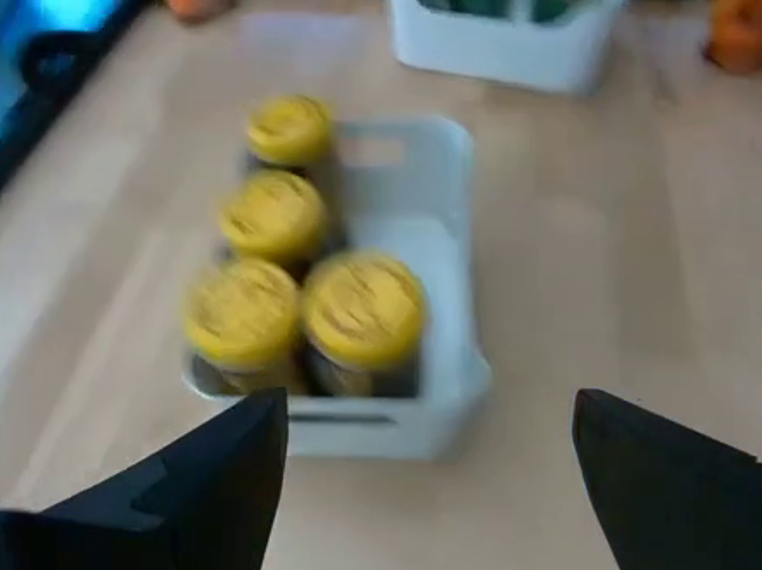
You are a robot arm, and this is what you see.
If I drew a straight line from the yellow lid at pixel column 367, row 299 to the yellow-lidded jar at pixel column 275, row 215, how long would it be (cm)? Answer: 7
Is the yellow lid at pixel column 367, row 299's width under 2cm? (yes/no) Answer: No
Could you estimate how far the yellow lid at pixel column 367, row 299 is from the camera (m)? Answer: 0.22
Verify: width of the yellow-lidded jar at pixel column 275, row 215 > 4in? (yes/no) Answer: No
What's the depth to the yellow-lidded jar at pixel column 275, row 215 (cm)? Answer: 26
